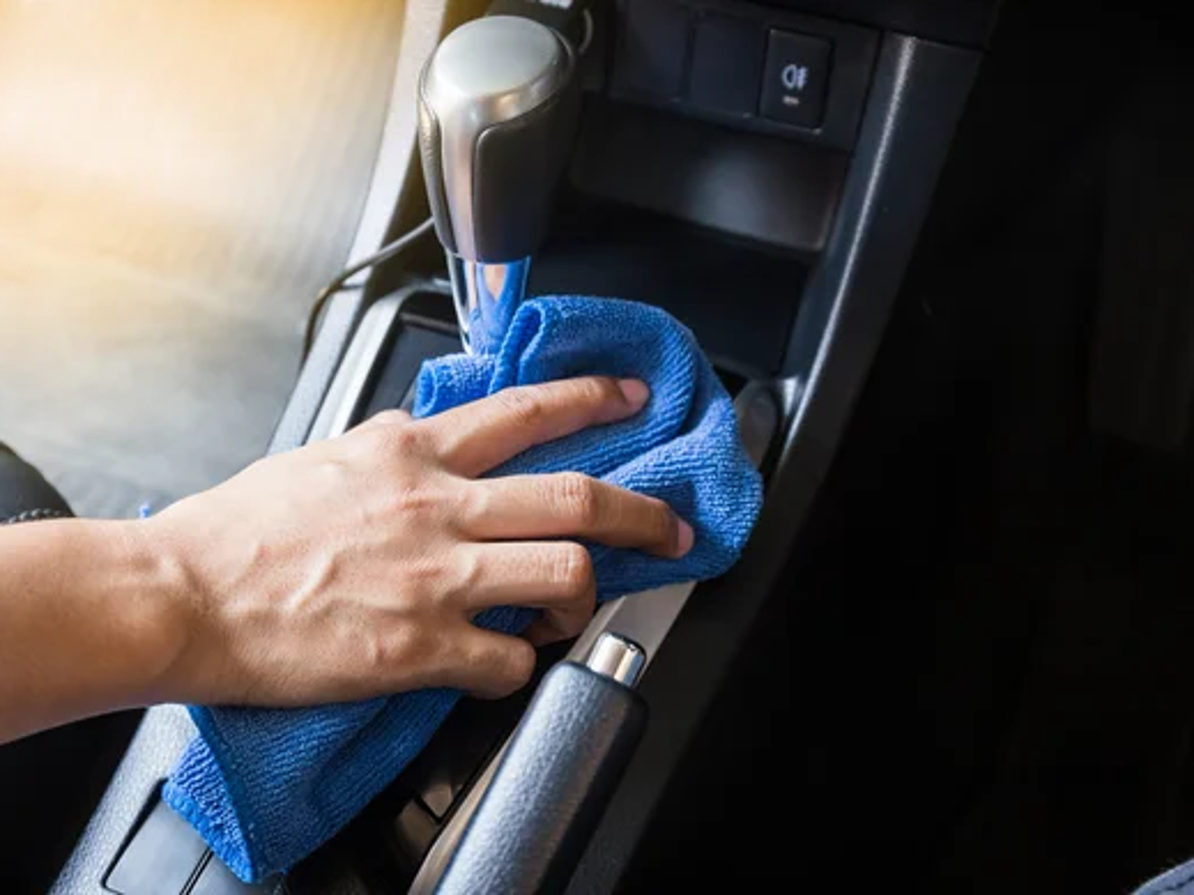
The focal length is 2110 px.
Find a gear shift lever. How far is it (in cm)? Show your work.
Position in the image: (495, 159)
Opposite edges: (479, 350), (507, 17)
Apparent span = sqrt((507 - 479)^2 + (350 - 17)^2) = 334 px
Real span: about 13.1 cm
Depth = focal length * real span / apparent span = 2110 * 13.1 / 334 = 82.8 cm
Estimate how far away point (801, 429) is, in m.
0.89
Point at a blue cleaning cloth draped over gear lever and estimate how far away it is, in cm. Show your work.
Position in the image: (376, 739)
Opposite edges: (215, 850), (698, 348)
Apparent span = sqrt((698 - 215)^2 + (850 - 348)^2) = 697 px
Real span: about 26.7 cm
Depth = focal length * real span / apparent span = 2110 * 26.7 / 697 = 80.8 cm
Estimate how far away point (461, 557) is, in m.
0.78
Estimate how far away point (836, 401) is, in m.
0.90
